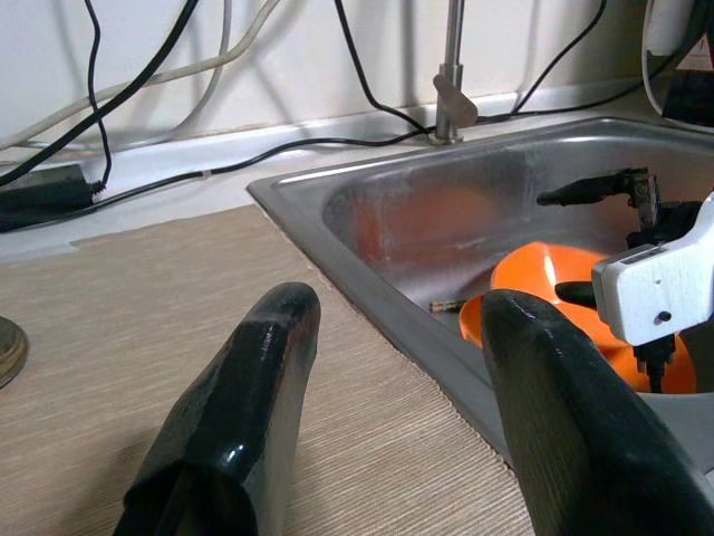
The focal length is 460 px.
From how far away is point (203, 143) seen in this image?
18.82 inches

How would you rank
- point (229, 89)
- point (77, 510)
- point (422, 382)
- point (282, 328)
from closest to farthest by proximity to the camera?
point (282, 328) → point (77, 510) → point (422, 382) → point (229, 89)

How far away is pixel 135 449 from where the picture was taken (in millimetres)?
174

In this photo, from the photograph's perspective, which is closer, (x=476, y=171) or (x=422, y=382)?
(x=422, y=382)

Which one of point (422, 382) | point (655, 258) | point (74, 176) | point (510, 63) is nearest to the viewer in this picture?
point (422, 382)

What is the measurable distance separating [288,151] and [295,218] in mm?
180

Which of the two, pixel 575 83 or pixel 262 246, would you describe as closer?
pixel 262 246

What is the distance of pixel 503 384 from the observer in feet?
0.298

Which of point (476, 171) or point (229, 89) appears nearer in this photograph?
point (229, 89)

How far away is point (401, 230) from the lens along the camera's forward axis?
51.9 centimetres

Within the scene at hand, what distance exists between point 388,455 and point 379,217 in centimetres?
34.9

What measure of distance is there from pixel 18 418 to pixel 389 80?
0.507 meters

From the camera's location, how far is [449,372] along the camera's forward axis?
20.1 cm

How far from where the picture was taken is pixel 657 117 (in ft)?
2.073

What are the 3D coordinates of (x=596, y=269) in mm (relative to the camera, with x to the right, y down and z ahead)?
(127, 2, 239)

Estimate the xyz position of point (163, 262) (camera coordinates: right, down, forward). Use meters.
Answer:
(-0.136, -0.002, 0.310)

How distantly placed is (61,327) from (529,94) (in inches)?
24.87

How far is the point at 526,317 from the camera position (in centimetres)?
8.4

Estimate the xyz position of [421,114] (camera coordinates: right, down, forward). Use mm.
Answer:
(79, -195, 579)

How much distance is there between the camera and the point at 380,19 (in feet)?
1.701

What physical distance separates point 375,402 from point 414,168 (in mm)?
357

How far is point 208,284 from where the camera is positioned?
282 millimetres
